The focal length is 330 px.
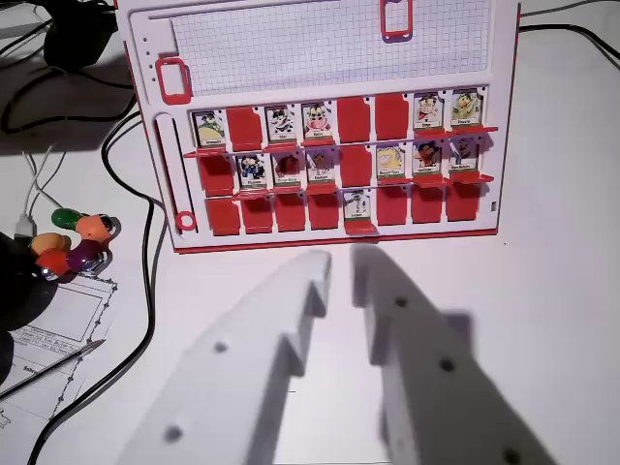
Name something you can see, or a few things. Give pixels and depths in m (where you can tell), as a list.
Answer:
- white grid panel (291, 45): 0.265 m
- red slider (395, 20): 0.258 m
- board we see black cables (144, 242)
- pen (50, 368): 0.290 m

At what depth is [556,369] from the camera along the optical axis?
26.5 centimetres

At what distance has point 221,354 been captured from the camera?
63mm

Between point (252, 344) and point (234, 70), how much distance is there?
25.8 centimetres

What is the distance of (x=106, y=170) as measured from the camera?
0.384 metres

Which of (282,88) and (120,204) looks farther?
(120,204)

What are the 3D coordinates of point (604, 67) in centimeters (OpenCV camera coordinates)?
(35.4, -18.5, 40.1)

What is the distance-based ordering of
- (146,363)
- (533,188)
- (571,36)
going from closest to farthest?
1. (146,363)
2. (533,188)
3. (571,36)

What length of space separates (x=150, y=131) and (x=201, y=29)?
92 millimetres

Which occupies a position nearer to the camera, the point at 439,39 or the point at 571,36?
the point at 439,39

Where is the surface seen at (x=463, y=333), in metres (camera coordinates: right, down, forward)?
(0.127, 0.095, 0.281)

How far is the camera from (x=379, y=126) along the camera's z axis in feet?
0.921

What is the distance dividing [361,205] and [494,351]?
16.1 centimetres

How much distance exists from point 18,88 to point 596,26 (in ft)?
2.565

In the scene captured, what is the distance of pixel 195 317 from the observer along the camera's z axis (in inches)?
11.93

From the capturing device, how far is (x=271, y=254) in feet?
1.064

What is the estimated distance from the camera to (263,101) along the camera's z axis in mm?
279

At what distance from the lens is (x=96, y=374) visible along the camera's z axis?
0.939 ft
